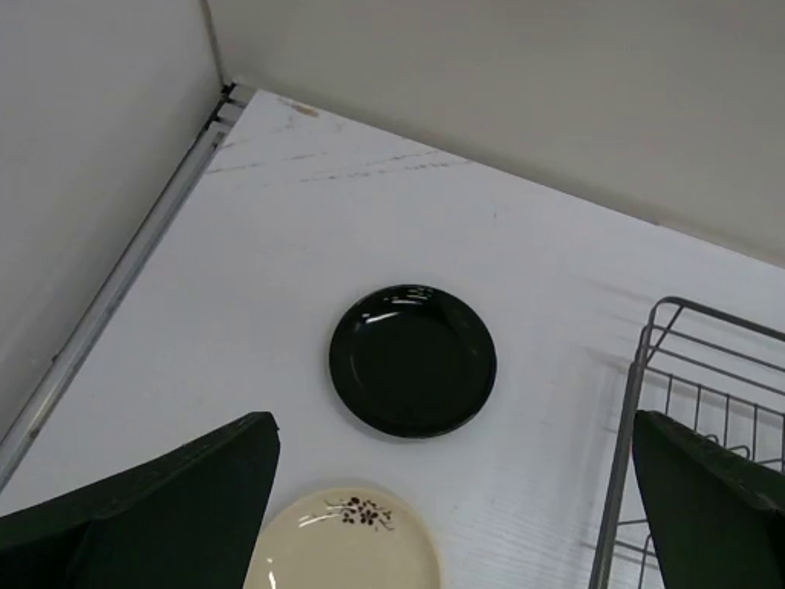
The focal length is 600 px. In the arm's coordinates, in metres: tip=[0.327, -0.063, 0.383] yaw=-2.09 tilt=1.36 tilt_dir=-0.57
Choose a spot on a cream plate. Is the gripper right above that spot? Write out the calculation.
Cream plate: at (342, 579)
Where the gripper would land: (376, 583)
Offset right in the image ≈ -0.027 m
Offset up in the image ≈ 0.003 m
Image right, in the arm's axes = (cos(yaw), sin(yaw)) = (cos(-2.09), sin(-2.09)) = (-0.496, -0.868)
Image up, in the arm's axes = (-sin(yaw), cos(yaw)) = (0.868, -0.496)
Move = offset right × image right + offset up × image up = -0.027 × (-0.496, -0.868) + 0.003 × (0.868, -0.496) = (0.016, 0.022) m
New position = tip + move = (0.327, -0.063) + (0.016, 0.022) = (0.343, -0.041) m
Distance to move = √(0.016² + 0.022²) = 0.027 m
Lined up (within 0.02 m)? 0.027 ≥ 0.02, so no
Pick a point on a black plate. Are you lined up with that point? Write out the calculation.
Black plate: at (413, 358)
Where the gripper would land: (376, 583)
Offset right in the image ≈ 0.021 m
Offset up in the image ≈ 0.195 m
Image right, in the arm's axes = (cos(yaw), sin(yaw)) = (cos(-2.09), sin(-2.09)) = (-0.496, -0.868)
Image up, in the arm's axes = (-sin(yaw), cos(yaw)) = (0.868, -0.496)
Move = offset right × image right + offset up × image up = 0.021 × (-0.496, -0.868) + 0.195 × (0.868, -0.496) = (0.159, -0.115) m
New position = tip + move = (0.327, -0.063) + (0.159, -0.115) = (0.486, -0.178) m
Distance to move = √(0.159² + (-0.115)²) = 0.196 m
Lined up (within 0.02 m)? 0.196 ≥ 0.02, so no
